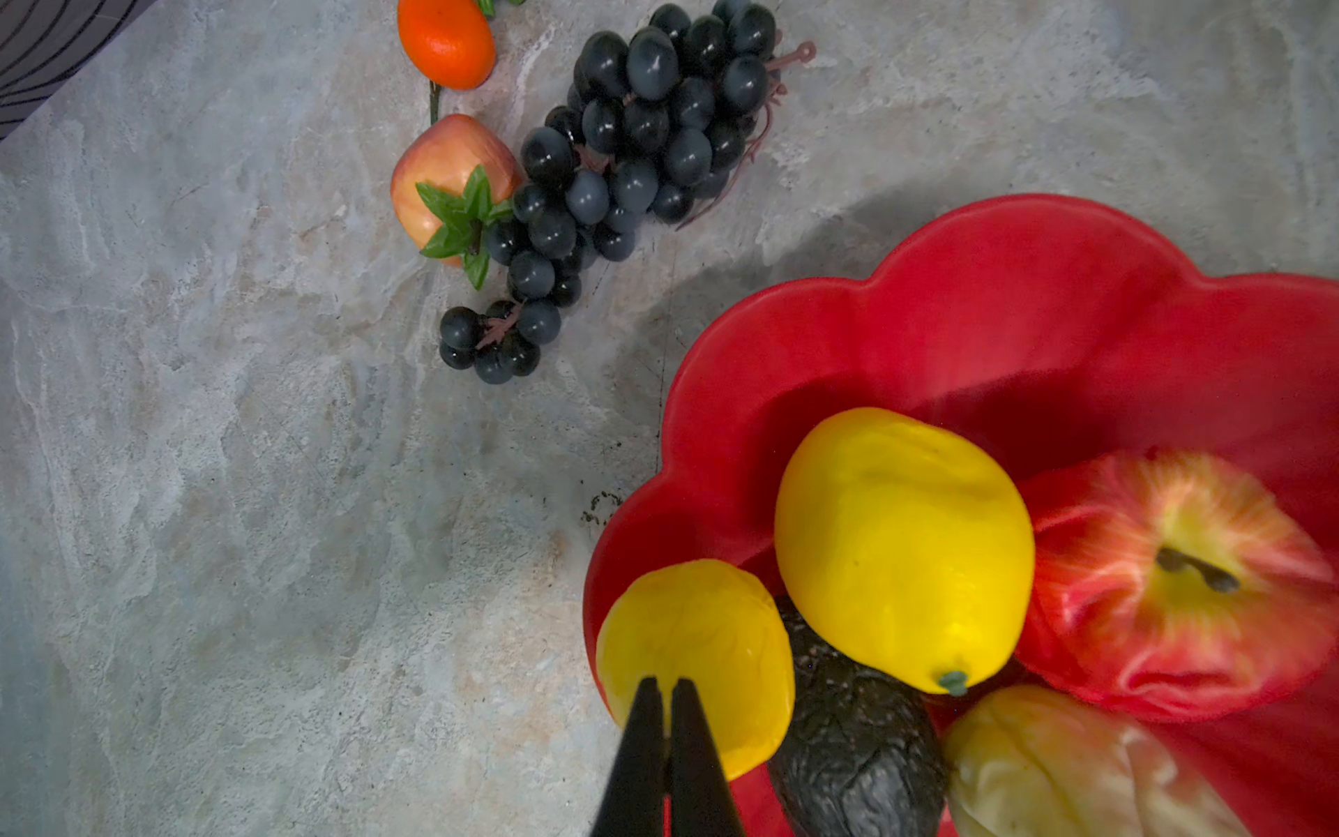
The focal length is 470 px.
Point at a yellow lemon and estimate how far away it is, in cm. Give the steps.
Location: (904, 527)
Opposite edges: (854, 659), (955, 435)
Apparent size = √((955 − 854)² + (659 − 435)²) = 246 px
True size ≈ 6.5 cm
Depth = focal length × true size / apparent size = 470 × 6.5 / 246 = 12.4 cm
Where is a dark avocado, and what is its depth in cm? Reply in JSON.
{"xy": [858, 768], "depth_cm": 13.5}
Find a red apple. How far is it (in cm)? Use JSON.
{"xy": [1183, 612], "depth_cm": 10.8}
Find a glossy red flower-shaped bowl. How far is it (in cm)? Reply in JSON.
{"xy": [1039, 326], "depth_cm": 15.6}
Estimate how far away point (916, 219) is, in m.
0.194
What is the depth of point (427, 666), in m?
0.232
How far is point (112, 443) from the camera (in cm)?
29.6
